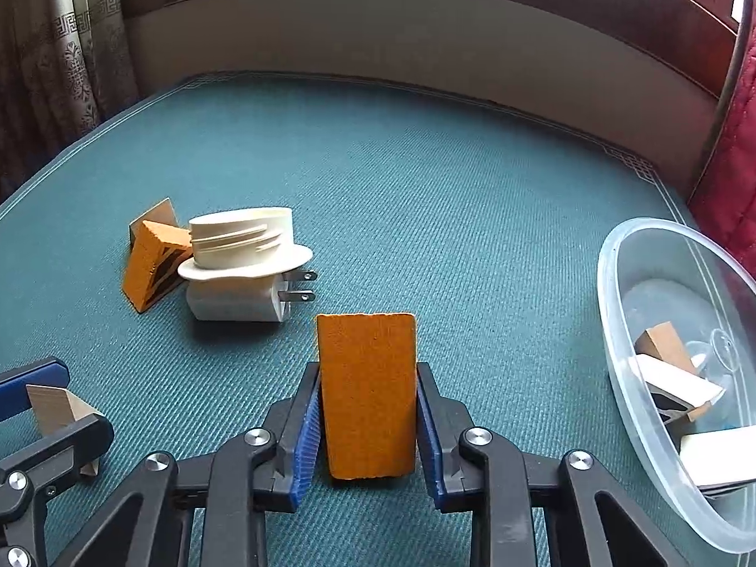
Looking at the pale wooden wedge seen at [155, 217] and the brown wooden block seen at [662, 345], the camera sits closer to the brown wooden block.
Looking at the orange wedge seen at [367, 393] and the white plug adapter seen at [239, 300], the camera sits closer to the orange wedge.
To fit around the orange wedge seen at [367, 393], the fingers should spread 1.2 inches.
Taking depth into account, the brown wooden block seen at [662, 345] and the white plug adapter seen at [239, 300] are 8.5 inches apart.
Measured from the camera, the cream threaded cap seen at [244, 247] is 5.3 inches away.
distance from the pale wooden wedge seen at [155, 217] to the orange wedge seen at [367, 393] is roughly 6.4 inches
